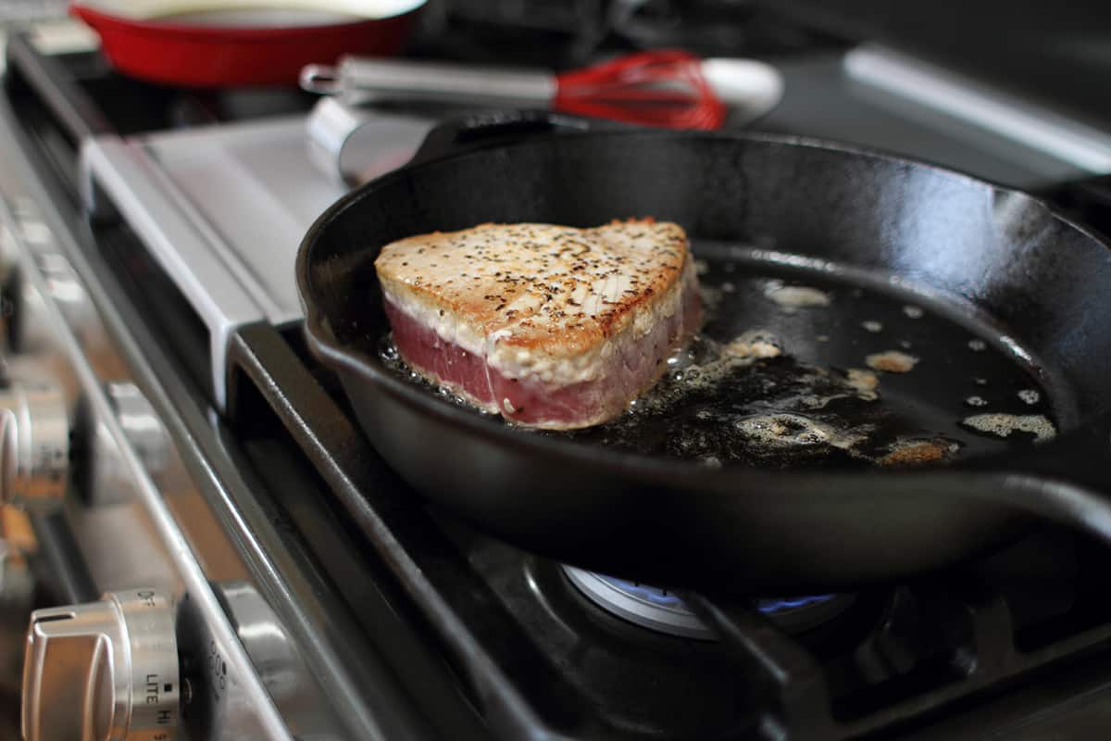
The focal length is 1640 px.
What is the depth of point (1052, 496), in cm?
44.4
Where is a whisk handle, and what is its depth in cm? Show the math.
Location: (430, 83)
Endpoints: (301, 77), (555, 88)
Apparent span = √((555 − 301)² + (88 − 77)²) = 254 px
True span ≈ 12.1 cm
Distance from the camera = focal length × true span / apparent span = 1640 × 12.1 / 254 = 78.1 cm
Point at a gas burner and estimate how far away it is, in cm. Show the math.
Location: (684, 619)
Endpoints: (571, 581), (851, 603)
Apparent span = √((851 − 571)² + (603 − 581)²) = 281 px
True span ≈ 9.1 cm
Distance from the camera = focal length × true span / apparent span = 1640 × 9.1 / 281 = 53.1 cm
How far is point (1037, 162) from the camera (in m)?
0.855
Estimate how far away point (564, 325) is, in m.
0.584
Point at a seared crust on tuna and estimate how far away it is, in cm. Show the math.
Location: (543, 310)
Endpoints: (388, 307), (696, 315)
Apparent span = √((696 − 388)² + (315 − 307)²) = 308 px
True span ≈ 11.4 cm
Distance from the camera = focal length × true span / apparent span = 1640 × 11.4 / 308 = 60.7 cm
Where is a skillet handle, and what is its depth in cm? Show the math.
Location: (500, 130)
Endpoints: (420, 145), (629, 126)
Apparent span = √((629 − 420)² + (145 − 126)²) = 210 px
True span ≈ 9.1 cm
Distance from the camera = focal length × true span / apparent span = 1640 × 9.1 / 210 = 71.1 cm
